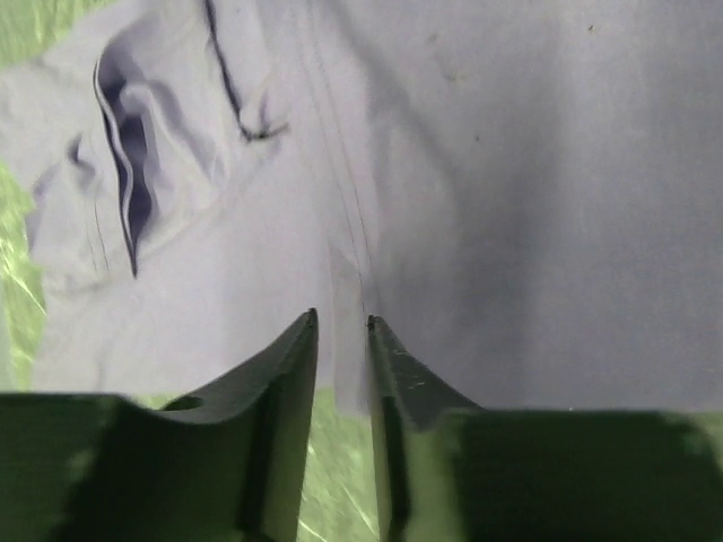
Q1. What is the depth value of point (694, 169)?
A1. It's 0.131 meters away.

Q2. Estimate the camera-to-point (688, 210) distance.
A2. Roughly 0.133 meters from the viewpoint.

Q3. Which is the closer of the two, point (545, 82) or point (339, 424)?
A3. That's point (545, 82).

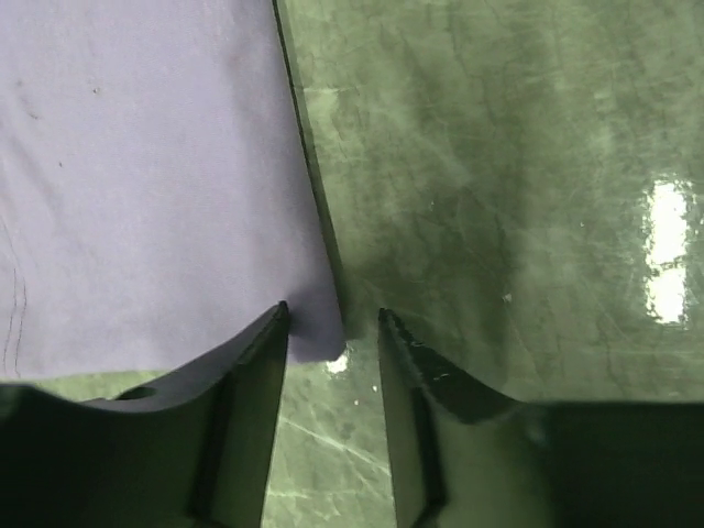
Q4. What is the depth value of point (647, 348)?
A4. It's 0.122 meters away.

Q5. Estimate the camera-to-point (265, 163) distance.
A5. Roughly 0.160 meters from the viewpoint.

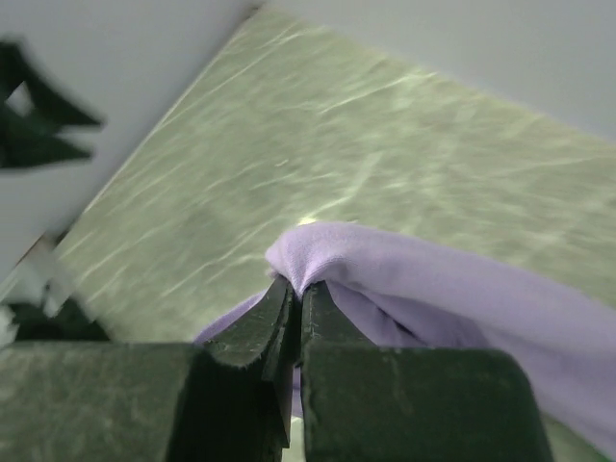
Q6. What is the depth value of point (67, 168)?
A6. It's 0.782 meters away.

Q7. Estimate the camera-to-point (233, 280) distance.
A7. Roughly 0.622 meters from the viewpoint.

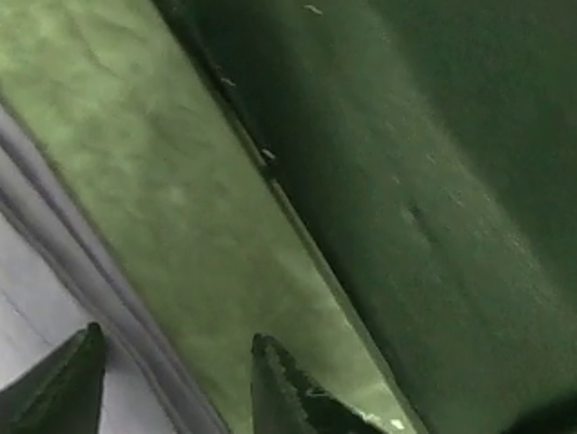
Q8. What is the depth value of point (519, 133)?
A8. It's 0.134 meters away.

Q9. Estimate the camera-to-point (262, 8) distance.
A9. Roughly 0.133 meters from the viewpoint.

